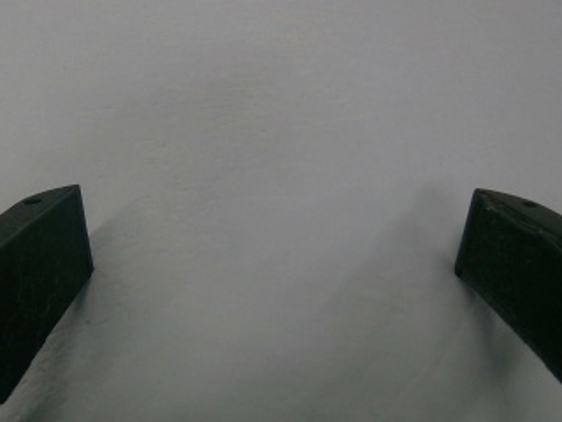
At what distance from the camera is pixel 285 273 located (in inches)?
3.85

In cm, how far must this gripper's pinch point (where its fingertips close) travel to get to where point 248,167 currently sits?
0.9

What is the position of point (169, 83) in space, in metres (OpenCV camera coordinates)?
(-0.036, -0.041, 0.119)

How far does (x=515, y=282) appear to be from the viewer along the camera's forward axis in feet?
0.25

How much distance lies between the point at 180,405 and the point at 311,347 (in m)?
0.03

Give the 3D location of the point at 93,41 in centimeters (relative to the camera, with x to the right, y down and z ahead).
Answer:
(-6.3, -5.7, 12.3)

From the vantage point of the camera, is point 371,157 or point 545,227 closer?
point 545,227

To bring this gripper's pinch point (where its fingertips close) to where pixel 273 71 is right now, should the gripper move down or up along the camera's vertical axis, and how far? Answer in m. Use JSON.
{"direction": "up", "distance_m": 0.041}

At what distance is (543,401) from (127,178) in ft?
0.38

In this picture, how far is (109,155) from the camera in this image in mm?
106

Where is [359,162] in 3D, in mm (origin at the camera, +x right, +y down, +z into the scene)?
(23, -14, 114)

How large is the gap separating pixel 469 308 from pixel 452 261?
0.041ft

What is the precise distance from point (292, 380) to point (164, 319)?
33 millimetres

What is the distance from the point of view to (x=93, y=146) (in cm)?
10.7

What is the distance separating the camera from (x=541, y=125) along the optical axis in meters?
0.13

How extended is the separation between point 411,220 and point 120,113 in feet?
0.30

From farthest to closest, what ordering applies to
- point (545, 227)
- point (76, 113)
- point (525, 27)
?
point (525, 27) → point (76, 113) → point (545, 227)

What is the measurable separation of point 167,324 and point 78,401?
0.03 m

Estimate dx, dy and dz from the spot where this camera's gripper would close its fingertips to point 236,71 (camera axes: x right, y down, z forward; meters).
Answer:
(-0.010, -0.041, 0.015)

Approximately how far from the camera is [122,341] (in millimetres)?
87

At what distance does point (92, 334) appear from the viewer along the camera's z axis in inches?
3.43

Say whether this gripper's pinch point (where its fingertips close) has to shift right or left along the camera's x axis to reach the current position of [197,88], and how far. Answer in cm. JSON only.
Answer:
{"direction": "left", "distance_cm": 2.2}

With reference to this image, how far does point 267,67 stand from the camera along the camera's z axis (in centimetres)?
12.5

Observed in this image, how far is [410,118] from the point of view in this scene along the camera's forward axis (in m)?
0.12

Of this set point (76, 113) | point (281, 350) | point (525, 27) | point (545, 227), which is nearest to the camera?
point (545, 227)

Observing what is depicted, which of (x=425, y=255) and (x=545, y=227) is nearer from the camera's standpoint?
(x=545, y=227)
